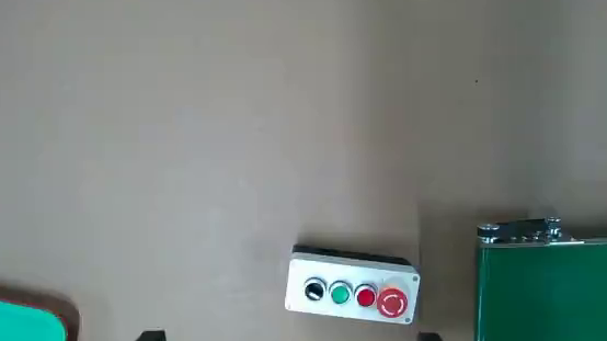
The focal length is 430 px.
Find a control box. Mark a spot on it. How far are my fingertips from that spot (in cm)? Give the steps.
Where the fingertips would meet: pixel (294, 339), depth ~ 15.6 cm
Control box: pixel (339, 283), depth ~ 54.5 cm
Forward = object depth - fingertip depth = 54.5 - 15.6 = 38.9 cm
Right of the fingertips ~ 3.6 cm
Down from the fingertips ~ 5.4 cm
Straight-line distance = sqrt(forward**2 + right**2 + down**2) = sqrt(38.9**2 + 3.6**2 + 5.4**2) = 39.4 cm
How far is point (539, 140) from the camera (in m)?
0.589
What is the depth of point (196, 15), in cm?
55.5
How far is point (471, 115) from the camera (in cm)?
58.2
